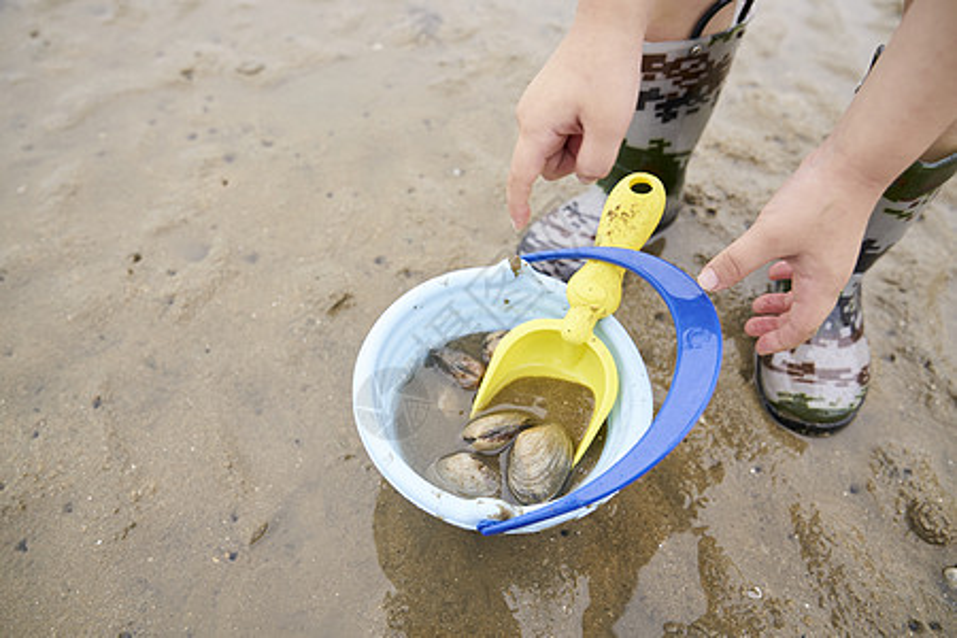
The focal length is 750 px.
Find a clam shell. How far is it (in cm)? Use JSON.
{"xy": [539, 462], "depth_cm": 43.2}
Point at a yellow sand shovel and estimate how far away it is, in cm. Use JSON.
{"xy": [583, 311], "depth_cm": 43.5}
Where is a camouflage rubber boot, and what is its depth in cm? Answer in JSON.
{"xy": [647, 139], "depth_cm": 53.2}
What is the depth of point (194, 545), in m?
0.449
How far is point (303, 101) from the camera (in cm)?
70.8
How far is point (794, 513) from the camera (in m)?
0.468
